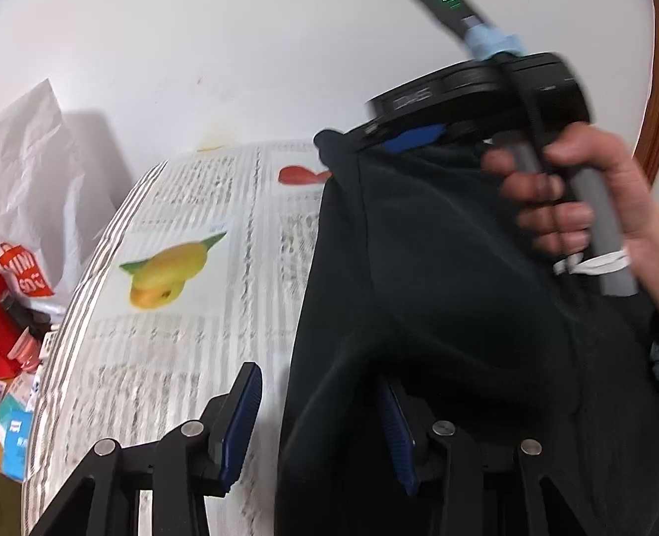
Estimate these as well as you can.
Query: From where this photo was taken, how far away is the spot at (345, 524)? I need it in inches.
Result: 3.4 inches.
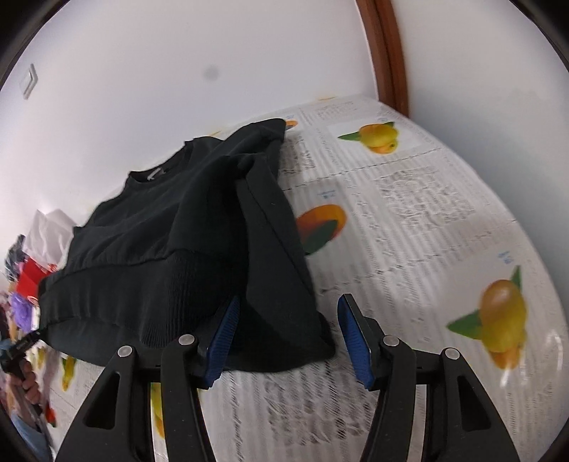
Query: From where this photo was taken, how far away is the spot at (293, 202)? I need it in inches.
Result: 8.5 inches.
